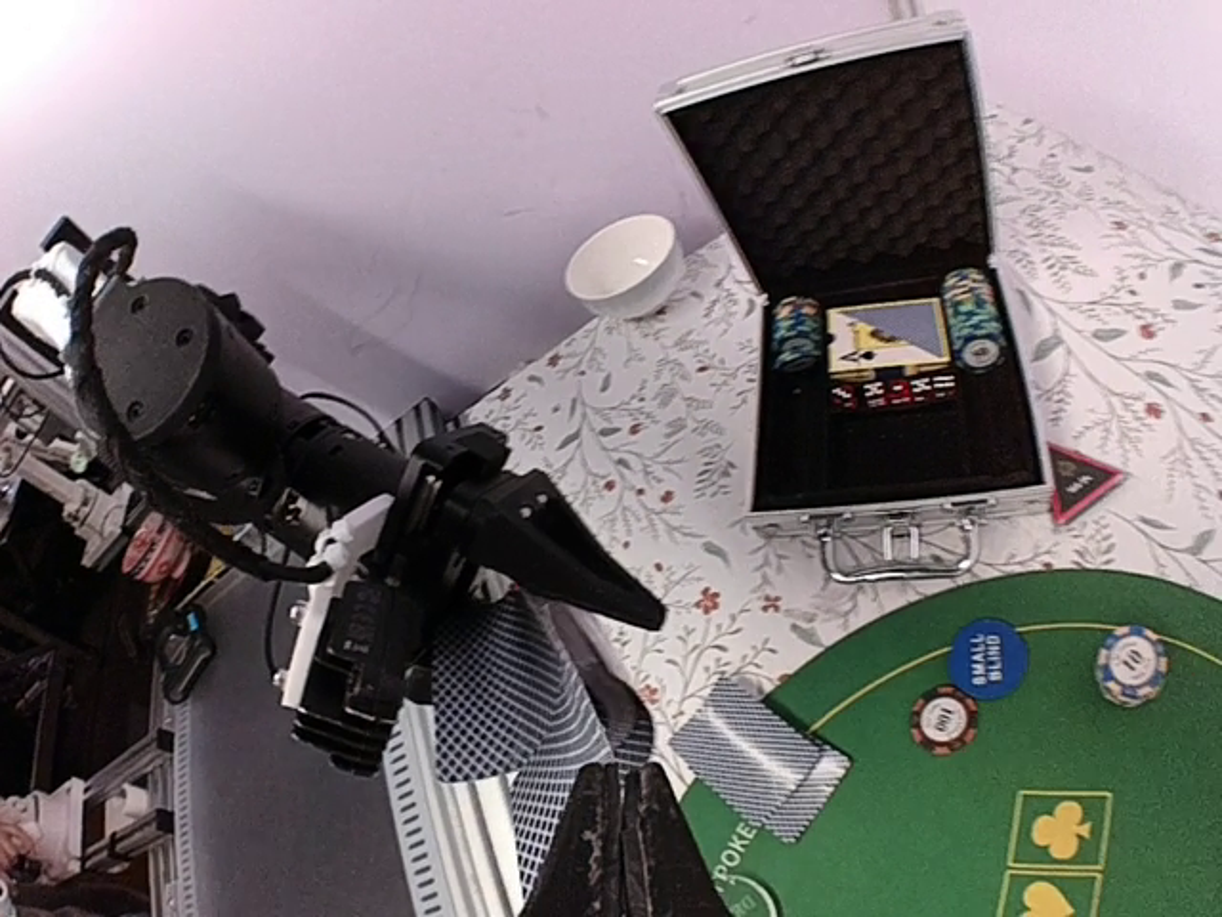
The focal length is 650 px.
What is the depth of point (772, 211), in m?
0.459
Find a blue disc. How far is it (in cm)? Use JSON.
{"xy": [990, 658], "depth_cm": 32.5}
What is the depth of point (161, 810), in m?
0.558
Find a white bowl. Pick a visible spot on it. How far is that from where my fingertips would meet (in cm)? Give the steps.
Where the fingertips would meet: pixel (623, 788), depth ≈ 9.3 cm
White bowl: pixel (642, 281), depth ≈ 57.4 cm
Ahead = object depth − fingertip depth = 57.4 − 9.3 = 48.1 cm
Right of the fingertips ≈ 2.4 cm
Down from the fingertips ≈ -20.9 cm
Distance = √(ahead² + right² + down²) = √(48.1² + 2.4² + (-20.9)²) = 52.5 cm
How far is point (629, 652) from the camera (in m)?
0.449
